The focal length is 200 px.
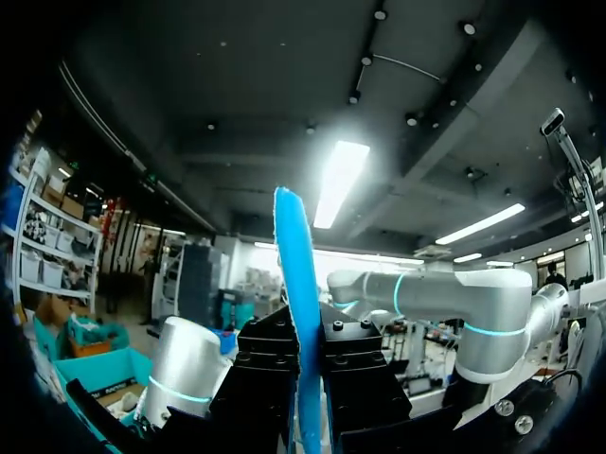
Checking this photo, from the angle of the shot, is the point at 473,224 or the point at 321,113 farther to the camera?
the point at 473,224

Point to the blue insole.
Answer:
(292, 275)

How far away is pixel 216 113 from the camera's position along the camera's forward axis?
1863mm

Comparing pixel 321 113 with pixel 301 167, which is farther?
pixel 301 167

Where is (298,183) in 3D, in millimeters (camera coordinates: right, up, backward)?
(-154, 750, -3023)

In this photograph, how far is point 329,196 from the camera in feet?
8.467

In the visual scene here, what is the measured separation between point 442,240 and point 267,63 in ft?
12.600

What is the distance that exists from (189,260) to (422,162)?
251.2 cm

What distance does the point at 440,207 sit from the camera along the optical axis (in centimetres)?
275.6

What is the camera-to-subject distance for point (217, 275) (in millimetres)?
1781

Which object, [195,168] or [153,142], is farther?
[195,168]

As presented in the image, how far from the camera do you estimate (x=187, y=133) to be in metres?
2.184

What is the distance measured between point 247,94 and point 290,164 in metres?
1.143

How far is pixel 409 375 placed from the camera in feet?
4.400

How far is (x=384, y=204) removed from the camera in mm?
2786

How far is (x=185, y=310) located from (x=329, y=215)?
2415mm

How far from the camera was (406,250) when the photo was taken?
14.590 ft

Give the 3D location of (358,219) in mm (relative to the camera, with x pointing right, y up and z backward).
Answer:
(910, 234, -3601)
